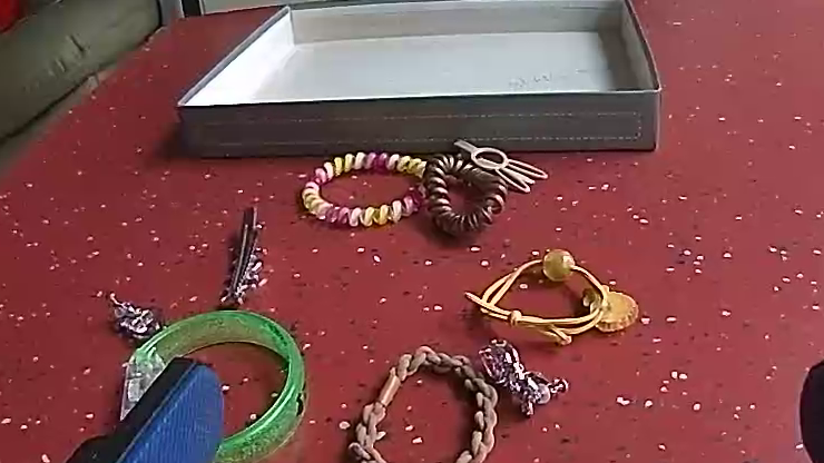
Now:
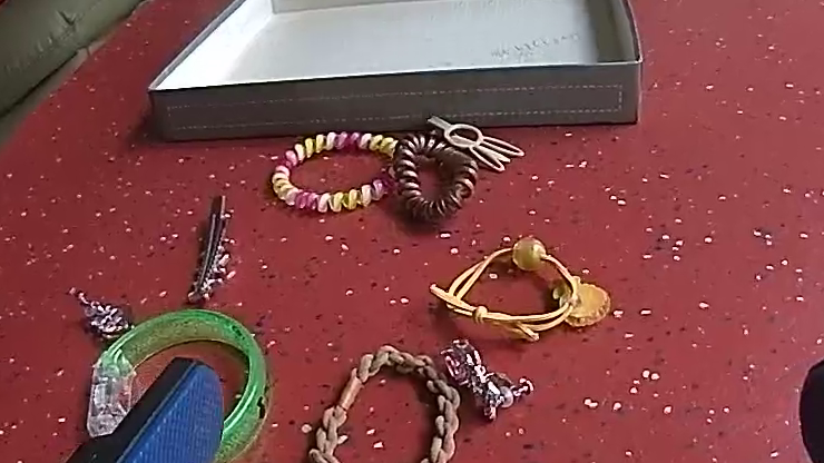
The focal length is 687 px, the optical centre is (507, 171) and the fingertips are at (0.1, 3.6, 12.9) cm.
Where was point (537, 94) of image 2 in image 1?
[559, 120]
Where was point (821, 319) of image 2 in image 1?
out of view
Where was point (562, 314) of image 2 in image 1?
[592, 319]
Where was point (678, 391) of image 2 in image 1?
[705, 390]
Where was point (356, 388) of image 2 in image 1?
[395, 387]
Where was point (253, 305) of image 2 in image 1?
[286, 310]
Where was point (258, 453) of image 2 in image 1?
[295, 448]
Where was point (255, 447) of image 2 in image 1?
[292, 442]
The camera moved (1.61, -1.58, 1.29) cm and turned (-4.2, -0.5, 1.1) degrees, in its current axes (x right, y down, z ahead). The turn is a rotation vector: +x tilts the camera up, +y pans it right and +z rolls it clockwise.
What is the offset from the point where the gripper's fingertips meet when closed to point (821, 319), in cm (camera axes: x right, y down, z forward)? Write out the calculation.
Same point in image 1: out of view, so can't triangulate
Depth by eye ~ 24.3 cm
Right of the camera ~ 12.2 cm
Down from the camera ~ 5.8 cm
Offset = (right, down, depth) - fingertips = (12.2, 5.8, 24.3) - (0.1, 3.6, 12.9) = (12.1, 2.2, 11.4) cm
If I closed now, would that point be between the fingertips? no
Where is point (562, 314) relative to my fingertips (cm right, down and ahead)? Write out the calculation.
Same point in image 1: (592, 319)
Lens distortion: small
Without the rotation = (592, 319) rotated by (4.2, 0.5, -1.1) degrees = (599, 265)
Shift in y = 265 - 314 = -49 px
Pixels from centre = 265 - 171 = 94 px
Depth = (focal length * move down - pixels from centre * move ahead) / shift = (687 * (-1.58) - 94 * 1.29) / (-49) = (-1085.46 - 121.26) / (-49) = -1206.72 / (-49) = 24.6 cm
Right of the camera = (x - centre x) * depth / focal length = (562 - 507) * 24.6 / 687 = 2.0 cm
Down from the camera = (y - centre y) * depth / focal length = (314 - 171) * 24.6 / 687 = 5.1 cm
Offset = (right, down, depth) - fingertips = (2.0, 5.1, 24.6) - (0.1, 3.6, 12.9) = (1.9, 1.5, 11.7) cm
If I closed now, would that point be between the fingertips? no
